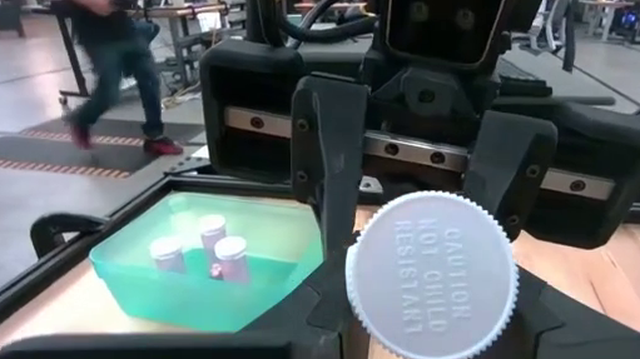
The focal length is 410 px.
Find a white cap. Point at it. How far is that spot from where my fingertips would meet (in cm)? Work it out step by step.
Where the fingertips would meet: at (413, 249), depth ≈ 11.0 cm
White cap: at (433, 278), depth ≈ 6.1 cm
Forward = object depth − fingertip depth = 6.1 − 11.0 = -4.9 cm
Right of the fingertips ≈ -0.1 cm
Down from the fingertips ≈ -0.4 cm
Total distance = √(forward² + right² + down²) = √((-4.9)² + (-0.1)² + (-0.4)²) = 4.9 cm
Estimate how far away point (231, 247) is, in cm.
36.0
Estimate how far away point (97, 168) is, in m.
2.572
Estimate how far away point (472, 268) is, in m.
0.062
